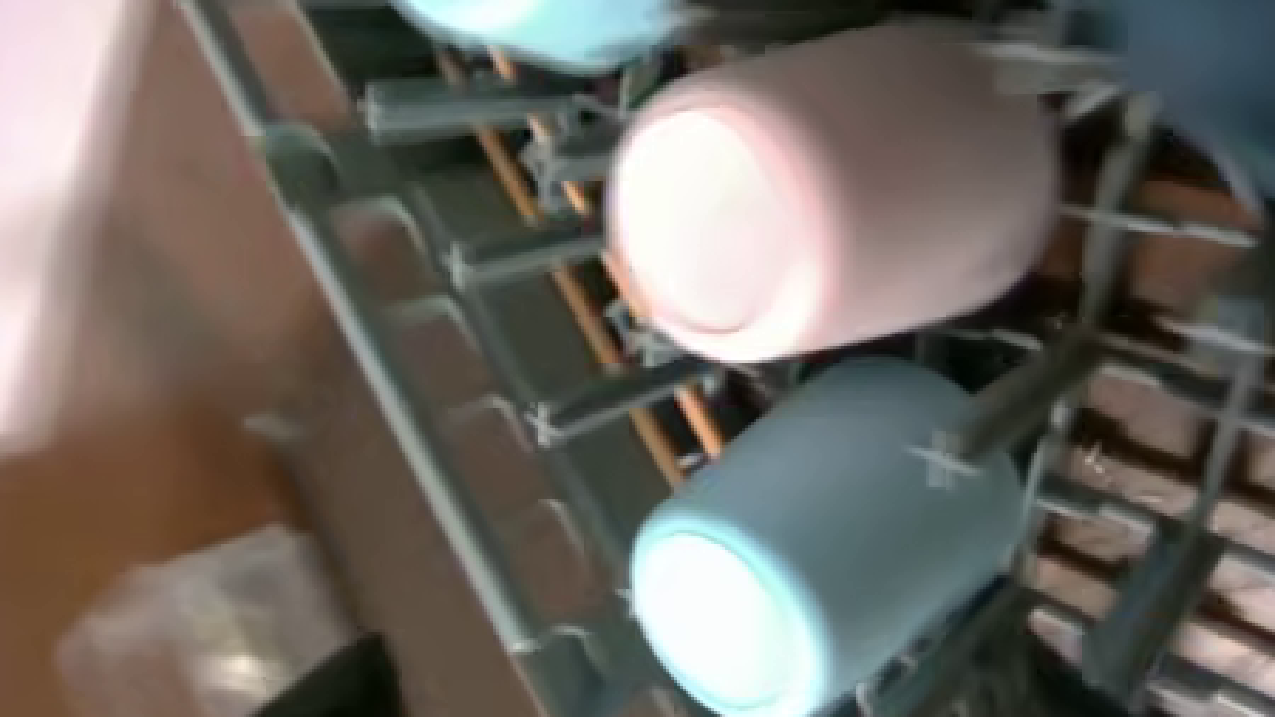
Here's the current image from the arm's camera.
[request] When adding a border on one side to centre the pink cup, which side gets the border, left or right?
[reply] right
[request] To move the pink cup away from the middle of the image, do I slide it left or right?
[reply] right
